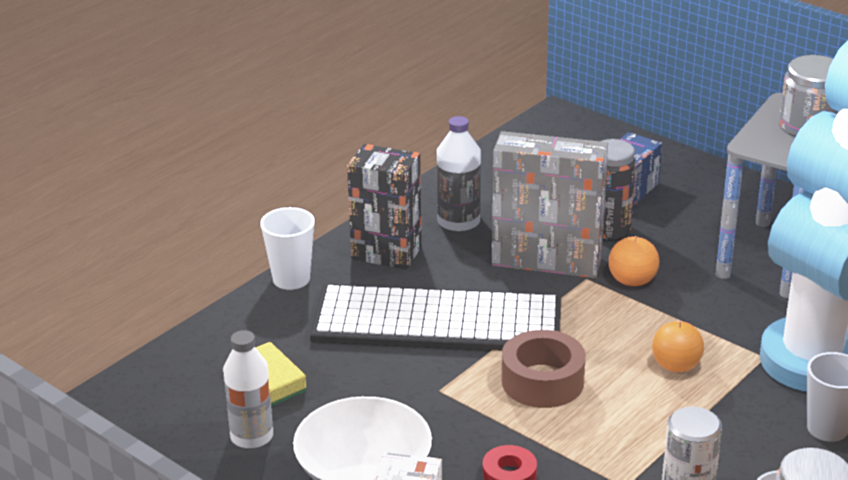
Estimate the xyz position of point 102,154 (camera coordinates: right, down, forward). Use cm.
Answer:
(-82.2, -21.8, 405.2)

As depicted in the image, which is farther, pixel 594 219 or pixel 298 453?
pixel 594 219

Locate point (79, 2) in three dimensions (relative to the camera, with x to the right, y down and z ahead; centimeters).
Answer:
(-104.9, -72.3, 482.7)

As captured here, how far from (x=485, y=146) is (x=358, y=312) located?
553mm

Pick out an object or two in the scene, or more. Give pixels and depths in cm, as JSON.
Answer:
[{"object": "cup", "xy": [828, 396], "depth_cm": 204.5}, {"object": "keyboard", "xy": [430, 316], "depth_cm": 230.7}]

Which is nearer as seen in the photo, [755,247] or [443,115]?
[755,247]

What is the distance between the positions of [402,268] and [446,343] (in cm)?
21.7

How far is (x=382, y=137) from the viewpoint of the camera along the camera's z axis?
410.7cm

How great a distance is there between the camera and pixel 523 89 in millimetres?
4318

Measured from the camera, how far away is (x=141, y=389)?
220.4 cm

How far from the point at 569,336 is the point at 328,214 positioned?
65.20 inches

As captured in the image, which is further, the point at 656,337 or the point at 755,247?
the point at 755,247

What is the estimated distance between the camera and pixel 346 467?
205.7cm

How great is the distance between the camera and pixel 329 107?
13.932ft

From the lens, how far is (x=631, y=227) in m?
2.534

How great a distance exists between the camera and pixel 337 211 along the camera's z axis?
3809mm

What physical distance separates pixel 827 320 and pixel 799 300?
1.79 inches

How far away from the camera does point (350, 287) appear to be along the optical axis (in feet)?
7.781
